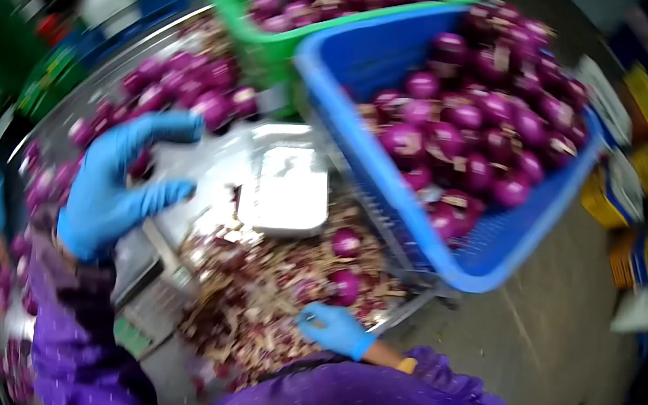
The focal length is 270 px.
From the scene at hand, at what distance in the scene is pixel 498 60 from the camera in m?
0.387

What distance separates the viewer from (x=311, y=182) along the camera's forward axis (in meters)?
0.464

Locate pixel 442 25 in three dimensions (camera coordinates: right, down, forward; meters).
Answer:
(0.251, -0.368, 0.445)

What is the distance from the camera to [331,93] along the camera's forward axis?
1.092 feet

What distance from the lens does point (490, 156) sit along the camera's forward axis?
0.477 m

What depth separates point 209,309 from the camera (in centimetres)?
49.3

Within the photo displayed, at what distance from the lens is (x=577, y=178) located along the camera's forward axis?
1.125 ft

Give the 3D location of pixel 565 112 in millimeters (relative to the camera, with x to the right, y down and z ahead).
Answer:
(517, -185, 388)

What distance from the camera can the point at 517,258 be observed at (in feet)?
0.924

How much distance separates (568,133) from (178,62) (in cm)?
97.4

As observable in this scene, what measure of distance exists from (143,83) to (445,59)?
0.795 meters

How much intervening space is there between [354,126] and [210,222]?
1.366 feet

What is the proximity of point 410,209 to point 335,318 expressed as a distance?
0.212 m

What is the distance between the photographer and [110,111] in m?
0.554

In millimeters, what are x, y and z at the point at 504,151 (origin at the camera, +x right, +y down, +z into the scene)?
(372, -101, 466)

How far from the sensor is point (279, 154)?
19.56 inches
